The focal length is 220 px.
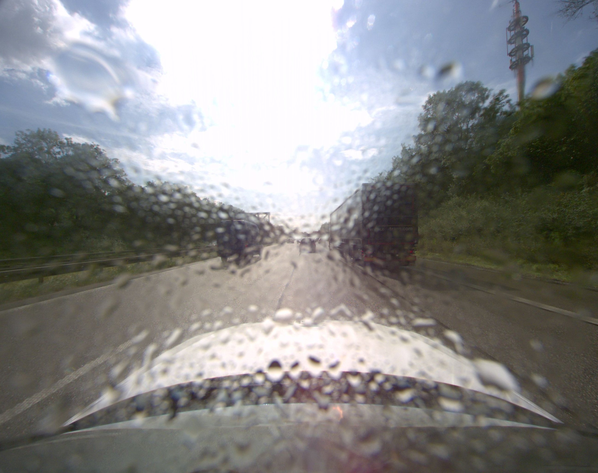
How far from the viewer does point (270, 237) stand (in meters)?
56.1

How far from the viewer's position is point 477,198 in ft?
76.2

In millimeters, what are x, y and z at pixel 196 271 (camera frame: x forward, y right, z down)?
(10418, -4973, 1681)

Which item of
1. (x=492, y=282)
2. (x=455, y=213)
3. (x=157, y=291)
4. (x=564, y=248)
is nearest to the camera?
(x=157, y=291)

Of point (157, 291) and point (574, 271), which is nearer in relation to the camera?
point (157, 291)

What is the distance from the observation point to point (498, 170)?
16783mm

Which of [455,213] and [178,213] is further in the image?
[178,213]

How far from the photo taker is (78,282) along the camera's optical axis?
291 inches

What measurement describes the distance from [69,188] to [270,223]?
35506 mm

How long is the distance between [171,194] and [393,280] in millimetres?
60194

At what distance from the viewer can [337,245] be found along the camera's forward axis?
20509 millimetres

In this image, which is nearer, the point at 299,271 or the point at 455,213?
the point at 299,271

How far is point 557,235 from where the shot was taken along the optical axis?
1016cm

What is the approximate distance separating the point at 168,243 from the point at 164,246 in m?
2.33

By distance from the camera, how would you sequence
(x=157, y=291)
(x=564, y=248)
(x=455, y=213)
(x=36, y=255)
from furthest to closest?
(x=36, y=255), (x=455, y=213), (x=564, y=248), (x=157, y=291)

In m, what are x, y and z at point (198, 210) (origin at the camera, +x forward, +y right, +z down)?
(70.83, -33.14, -7.55)

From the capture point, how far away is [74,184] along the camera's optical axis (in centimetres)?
3451

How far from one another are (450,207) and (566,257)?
600 inches

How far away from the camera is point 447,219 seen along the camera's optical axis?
1873cm

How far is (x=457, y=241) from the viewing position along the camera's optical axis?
17.3 metres

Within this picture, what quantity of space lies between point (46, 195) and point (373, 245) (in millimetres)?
44258

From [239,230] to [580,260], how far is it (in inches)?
613

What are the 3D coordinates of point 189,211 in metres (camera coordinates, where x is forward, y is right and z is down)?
(57.81, -29.43, -5.92)
